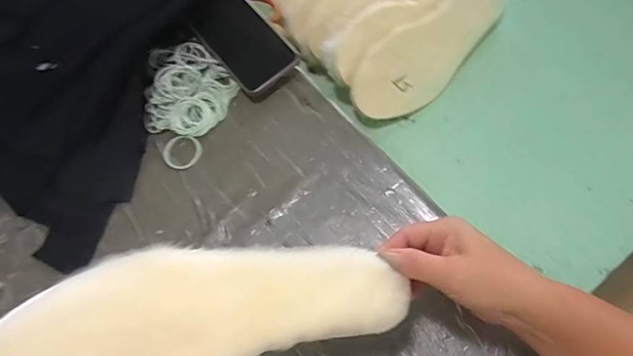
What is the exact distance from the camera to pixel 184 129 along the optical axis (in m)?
0.54

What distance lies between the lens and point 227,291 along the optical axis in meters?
0.30

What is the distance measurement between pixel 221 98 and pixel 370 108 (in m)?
0.18

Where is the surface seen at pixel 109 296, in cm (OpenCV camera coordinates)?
(-12.0, 7.1, 27.6)

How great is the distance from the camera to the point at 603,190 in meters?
0.49

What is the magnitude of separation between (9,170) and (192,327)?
0.37 m

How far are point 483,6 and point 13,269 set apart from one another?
2.111 feet

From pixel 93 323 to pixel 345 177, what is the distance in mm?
284

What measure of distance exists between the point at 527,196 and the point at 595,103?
0.525 feet

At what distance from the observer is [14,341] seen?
0.26 meters

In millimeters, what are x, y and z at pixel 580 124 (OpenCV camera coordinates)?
(328, -66, 520)

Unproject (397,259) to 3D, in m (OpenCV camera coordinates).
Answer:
(0.064, 0.063, 0.337)

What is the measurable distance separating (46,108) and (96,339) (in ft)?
1.20

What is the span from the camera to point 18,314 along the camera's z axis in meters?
0.26

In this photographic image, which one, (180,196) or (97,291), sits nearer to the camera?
(97,291)

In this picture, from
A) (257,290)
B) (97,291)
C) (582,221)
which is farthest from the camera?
(582,221)

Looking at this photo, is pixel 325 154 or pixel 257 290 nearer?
pixel 257 290

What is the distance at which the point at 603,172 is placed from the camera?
19.44 inches

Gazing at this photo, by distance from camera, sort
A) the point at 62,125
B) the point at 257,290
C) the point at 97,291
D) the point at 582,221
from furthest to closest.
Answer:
the point at 62,125
the point at 582,221
the point at 257,290
the point at 97,291

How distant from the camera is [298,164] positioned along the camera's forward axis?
1.652 ft

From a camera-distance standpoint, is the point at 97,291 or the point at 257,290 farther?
the point at 257,290

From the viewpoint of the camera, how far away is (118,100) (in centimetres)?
54.6

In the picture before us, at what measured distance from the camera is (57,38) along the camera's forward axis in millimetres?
578
